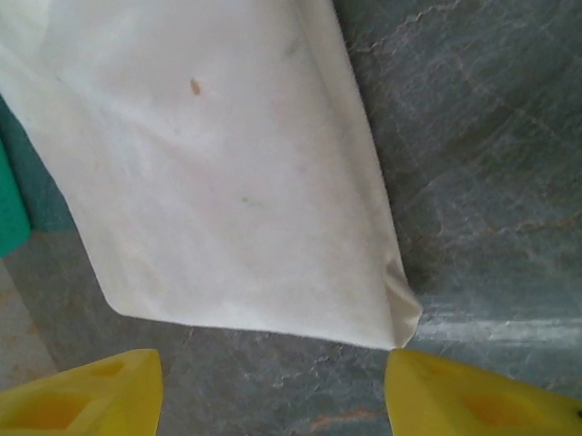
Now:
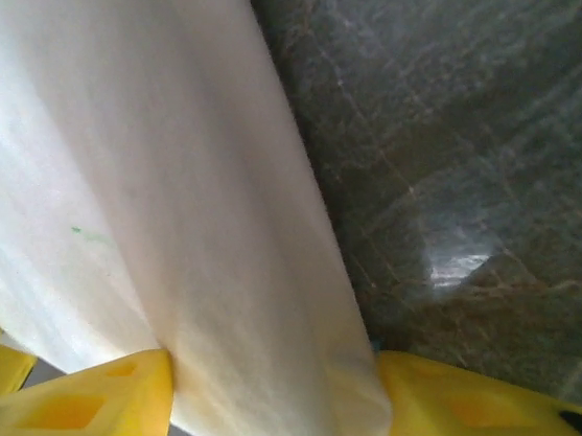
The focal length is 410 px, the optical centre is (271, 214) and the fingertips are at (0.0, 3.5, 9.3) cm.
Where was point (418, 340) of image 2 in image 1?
[433, 272]
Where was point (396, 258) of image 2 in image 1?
[422, 221]
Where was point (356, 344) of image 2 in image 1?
[399, 268]
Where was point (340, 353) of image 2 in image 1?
[391, 270]
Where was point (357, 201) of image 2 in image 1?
[403, 189]
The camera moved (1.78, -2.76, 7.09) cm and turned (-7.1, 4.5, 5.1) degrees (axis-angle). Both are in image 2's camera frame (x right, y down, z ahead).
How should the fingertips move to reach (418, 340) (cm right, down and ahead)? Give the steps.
In image 1: (433, 272)
Lens distortion: small
Without the rotation = (433, 272) rotated by (7.1, -4.5, -5.1) degrees = (398, 207)
Shift in y = 207 - 340 = -133 px
Pixels from centre = 207 - 214 = -7 px
Depth = (focal length × move down - pixels from centre × move ahead) / shift = (410 × (-2.76) - (-7) × 7.09) / (-133) = (-1131.6 - (-49.63)) / (-133) = -1081.97 / (-133) = 8.1 cm
Right of the camera = (x - centre x) × depth / focal length = (418 - 271) × 8.1 / 410 = 2.9 cm
Down from the camera = (y - centre y) × depth / focal length = (340 - 214) × 8.1 / 410 = 2.5 cm
Offset = (right, down, depth) - fingertips = (2.9, 2.5, 8.1) - (0.0, 3.5, 9.3) = (2.9, -1.0, -1.2) cm
Is that point where the fingertips would close? maybe
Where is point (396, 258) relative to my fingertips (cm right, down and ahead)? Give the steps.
In image 1: (422, 221)
Lens distortion: small
Without the rotation = (422, 221) rotated by (7.1, -4.5, -5.1) degrees = (385, 159)
Shift in y = 159 - 258 = -99 px
Pixels from centre = 159 - 214 = -55 px
Depth = (focal length × move down - pixels from centre × move ahead) / shift = (410 × (-2.76) - (-55) × 7.09) / (-99) = (-1131.6 - (-389.95)) / (-99) = -741.65 / (-99) = 7.5 cm
Right of the camera = (x - centre x) × depth / focal length = (396 - 271) × 7.5 / 410 = 2.3 cm
Down from the camera = (y - centre y) × depth / focal length = (258 - 214) × 7.5 / 410 = 0.8 cm
Offset = (right, down, depth) - fingertips = (2.3, 0.8, 7.5) - (0.0, 3.5, 9.3) = (2.3, -2.7, -1.8) cm
Is that point where the fingertips would close? no
